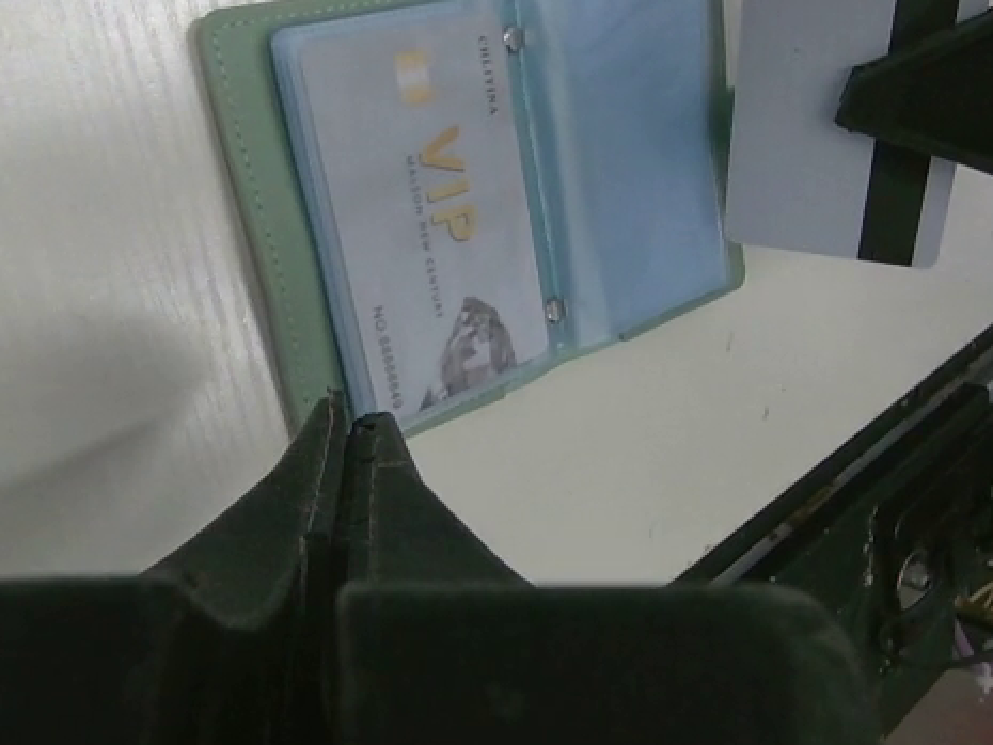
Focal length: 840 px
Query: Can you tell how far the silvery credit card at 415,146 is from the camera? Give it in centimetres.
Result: About 18.7cm.
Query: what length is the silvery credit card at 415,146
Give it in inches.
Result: About 3.5in.
